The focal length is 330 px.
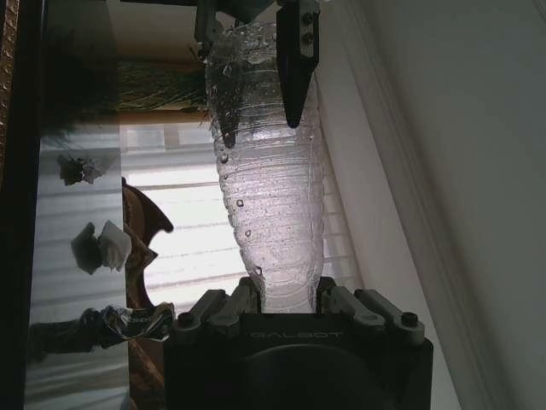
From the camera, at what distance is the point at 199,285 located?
97.41 inches

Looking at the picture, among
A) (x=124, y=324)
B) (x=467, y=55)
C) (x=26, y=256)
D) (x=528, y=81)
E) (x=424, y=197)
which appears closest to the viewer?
(x=26, y=256)

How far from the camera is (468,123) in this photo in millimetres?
1778

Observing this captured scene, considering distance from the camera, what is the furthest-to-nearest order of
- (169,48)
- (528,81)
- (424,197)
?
(169,48) > (424,197) > (528,81)

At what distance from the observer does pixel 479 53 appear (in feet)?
5.506

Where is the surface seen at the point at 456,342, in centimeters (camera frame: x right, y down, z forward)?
(102.5, 74.1, 180.7)

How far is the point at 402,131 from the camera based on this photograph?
2.255 meters

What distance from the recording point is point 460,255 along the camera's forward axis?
192.4cm

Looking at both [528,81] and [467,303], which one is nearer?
[528,81]

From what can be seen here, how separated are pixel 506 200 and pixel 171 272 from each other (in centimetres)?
213.0

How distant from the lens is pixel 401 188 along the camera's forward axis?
211.9 centimetres

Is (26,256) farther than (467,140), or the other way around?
(467,140)

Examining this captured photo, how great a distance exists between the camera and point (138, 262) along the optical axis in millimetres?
1596

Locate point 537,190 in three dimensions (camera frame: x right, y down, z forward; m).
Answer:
(1.192, -0.078, 1.470)

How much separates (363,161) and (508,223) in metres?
1.029

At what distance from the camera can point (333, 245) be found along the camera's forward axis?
9.305ft

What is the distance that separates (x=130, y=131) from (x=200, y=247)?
3.979ft

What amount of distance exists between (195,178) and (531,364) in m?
2.426

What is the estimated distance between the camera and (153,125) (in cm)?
288.2

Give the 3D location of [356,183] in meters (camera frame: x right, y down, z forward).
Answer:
(0.666, -0.187, 2.563)

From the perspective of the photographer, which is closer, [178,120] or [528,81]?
[528,81]

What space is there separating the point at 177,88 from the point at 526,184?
80.19 inches

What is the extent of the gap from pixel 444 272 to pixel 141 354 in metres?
1.704
